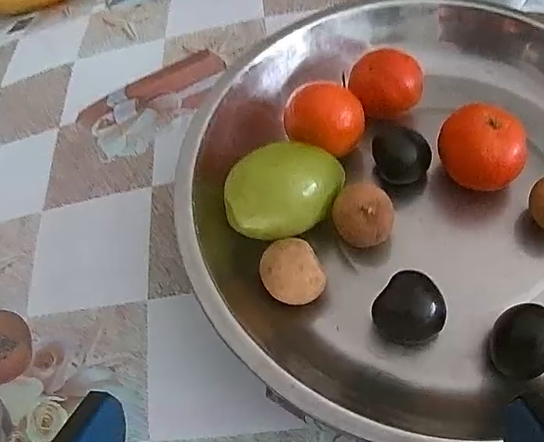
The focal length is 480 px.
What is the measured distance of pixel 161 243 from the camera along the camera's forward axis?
21.8cm

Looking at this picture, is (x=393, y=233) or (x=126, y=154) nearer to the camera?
(x=393, y=233)

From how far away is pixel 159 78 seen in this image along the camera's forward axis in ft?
0.912

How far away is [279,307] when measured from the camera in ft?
0.605

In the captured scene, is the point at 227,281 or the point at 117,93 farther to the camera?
the point at 117,93

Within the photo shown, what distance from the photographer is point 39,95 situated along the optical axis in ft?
0.967

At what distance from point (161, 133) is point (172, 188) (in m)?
0.039

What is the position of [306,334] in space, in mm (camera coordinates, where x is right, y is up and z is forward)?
(13, -43, 179)

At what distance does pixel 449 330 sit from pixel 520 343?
3.2cm

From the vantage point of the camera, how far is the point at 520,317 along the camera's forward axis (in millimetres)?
152

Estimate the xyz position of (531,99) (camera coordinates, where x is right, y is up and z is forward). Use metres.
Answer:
(0.138, 0.069, 0.227)

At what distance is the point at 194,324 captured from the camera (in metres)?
0.194

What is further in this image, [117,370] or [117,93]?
[117,93]

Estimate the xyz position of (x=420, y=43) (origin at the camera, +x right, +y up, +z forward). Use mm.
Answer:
(80, 100, 246)

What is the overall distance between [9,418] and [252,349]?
0.415 ft

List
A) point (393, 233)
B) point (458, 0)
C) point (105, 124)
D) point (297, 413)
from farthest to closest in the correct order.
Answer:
point (105, 124), point (458, 0), point (393, 233), point (297, 413)

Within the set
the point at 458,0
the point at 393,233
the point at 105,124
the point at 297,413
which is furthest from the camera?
the point at 105,124

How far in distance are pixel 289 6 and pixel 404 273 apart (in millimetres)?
207

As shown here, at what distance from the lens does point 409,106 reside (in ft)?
0.719

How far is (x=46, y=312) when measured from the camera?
0.683 feet

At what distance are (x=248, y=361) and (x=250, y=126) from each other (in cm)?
11.7

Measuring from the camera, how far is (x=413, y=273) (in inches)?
6.84

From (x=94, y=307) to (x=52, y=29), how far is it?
0.256 metres
